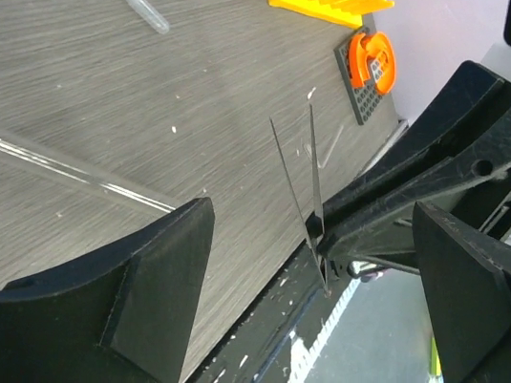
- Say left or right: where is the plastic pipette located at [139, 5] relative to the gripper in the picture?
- left
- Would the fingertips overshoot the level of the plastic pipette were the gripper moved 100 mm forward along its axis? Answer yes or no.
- no
